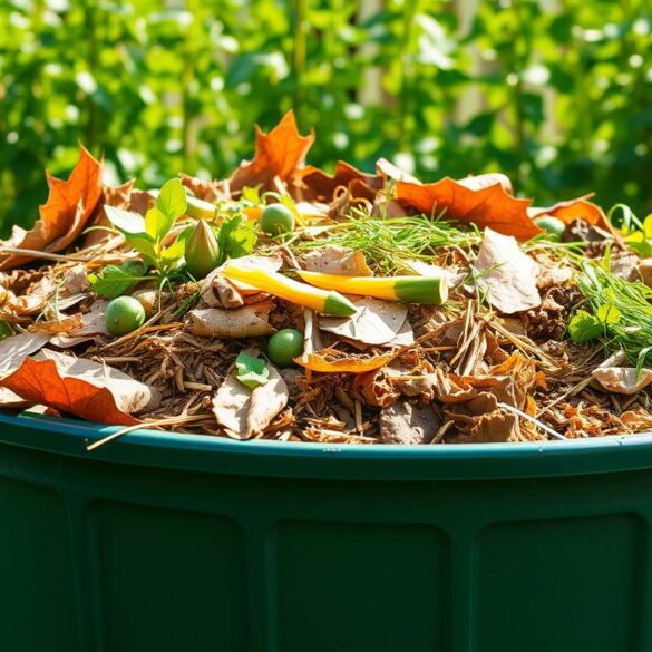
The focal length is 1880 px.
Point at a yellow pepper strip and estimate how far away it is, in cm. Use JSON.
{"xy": [385, 286], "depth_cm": 106.0}
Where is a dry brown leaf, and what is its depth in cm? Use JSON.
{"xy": [80, 388], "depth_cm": 97.0}
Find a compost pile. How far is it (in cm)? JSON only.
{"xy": [376, 314], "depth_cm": 105.6}
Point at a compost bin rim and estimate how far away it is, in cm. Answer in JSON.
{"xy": [430, 460], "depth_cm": 92.2}
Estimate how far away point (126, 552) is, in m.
0.984
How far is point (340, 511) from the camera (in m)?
0.943
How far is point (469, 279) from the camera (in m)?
1.097
